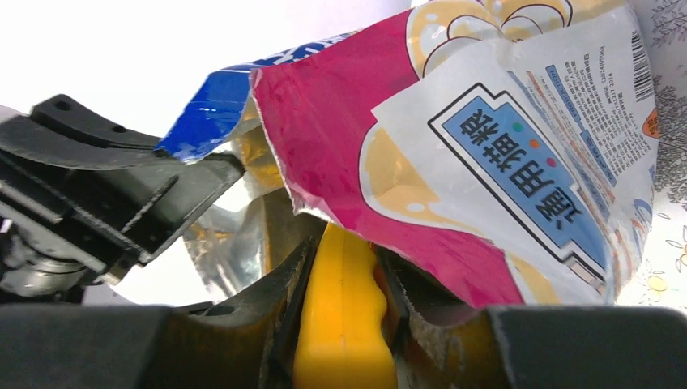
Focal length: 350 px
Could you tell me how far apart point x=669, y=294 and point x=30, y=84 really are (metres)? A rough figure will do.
Looks like 0.94 metres.
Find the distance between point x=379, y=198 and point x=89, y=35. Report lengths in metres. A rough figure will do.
About 0.76 metres.
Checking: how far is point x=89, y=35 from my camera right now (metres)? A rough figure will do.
Point x=89, y=35 sits about 0.62 metres away.
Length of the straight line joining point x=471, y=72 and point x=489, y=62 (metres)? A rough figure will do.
Approximately 0.01 metres.
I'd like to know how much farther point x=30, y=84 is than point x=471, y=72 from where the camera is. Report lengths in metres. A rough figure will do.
Point x=30, y=84 is farther by 0.51 metres.
